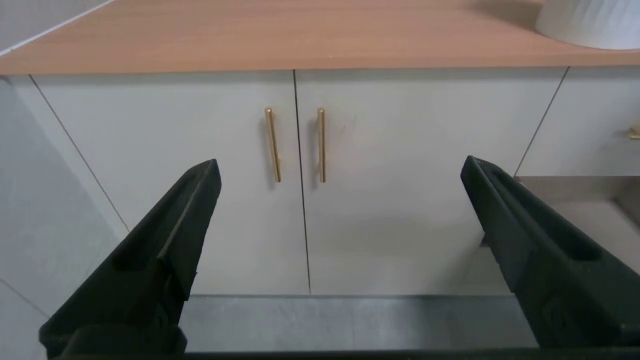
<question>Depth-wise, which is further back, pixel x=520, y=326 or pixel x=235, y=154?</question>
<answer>pixel x=520, y=326</answer>
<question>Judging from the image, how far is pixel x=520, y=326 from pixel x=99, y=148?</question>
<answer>around 46.6in</answer>
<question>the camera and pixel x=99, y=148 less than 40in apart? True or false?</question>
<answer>true</answer>
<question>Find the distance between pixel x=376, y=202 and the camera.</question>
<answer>around 27.0in</answer>
